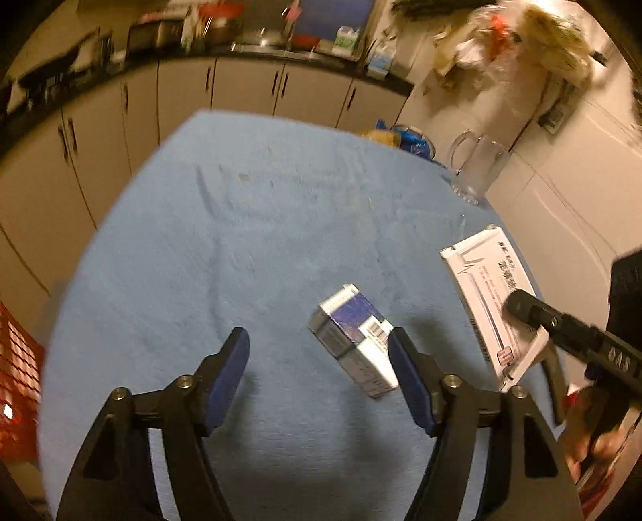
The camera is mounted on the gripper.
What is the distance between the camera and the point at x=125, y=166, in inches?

approx. 35.0 inches

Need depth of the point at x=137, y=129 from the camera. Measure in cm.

approx. 88.1 centimetres

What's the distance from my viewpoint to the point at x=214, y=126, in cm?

approx. 35.1 centimetres

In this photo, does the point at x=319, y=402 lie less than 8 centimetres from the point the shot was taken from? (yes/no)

no

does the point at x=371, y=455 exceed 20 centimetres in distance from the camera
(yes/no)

no

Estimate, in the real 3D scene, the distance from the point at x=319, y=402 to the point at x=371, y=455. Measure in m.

approx. 0.058 metres

